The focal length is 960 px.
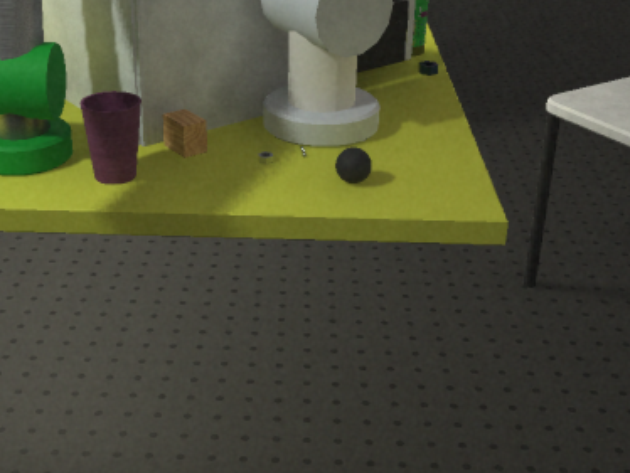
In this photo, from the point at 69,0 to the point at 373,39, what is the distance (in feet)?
1.260

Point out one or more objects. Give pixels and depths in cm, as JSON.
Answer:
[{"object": "ball", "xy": [352, 165], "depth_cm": 104.1}, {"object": "block", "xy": [184, 133], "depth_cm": 109.9}, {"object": "cup", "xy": [112, 135], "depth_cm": 101.1}]

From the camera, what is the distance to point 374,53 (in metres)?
1.361

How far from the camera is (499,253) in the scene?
2.424 metres

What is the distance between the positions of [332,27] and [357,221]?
23.8cm

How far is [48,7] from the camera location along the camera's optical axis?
1237 millimetres

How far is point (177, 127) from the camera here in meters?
1.105

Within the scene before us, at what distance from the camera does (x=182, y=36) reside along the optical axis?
3.651 ft

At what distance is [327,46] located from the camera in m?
1.092

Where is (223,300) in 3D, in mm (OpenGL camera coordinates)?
(-208, -145, -2187)

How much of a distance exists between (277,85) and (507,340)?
105.3cm

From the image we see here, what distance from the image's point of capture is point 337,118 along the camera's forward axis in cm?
114.3

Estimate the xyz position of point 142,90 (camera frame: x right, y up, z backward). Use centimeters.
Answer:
(-20.1, 17.0, -110.6)

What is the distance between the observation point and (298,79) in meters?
1.152

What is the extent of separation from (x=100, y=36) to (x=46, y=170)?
0.618ft
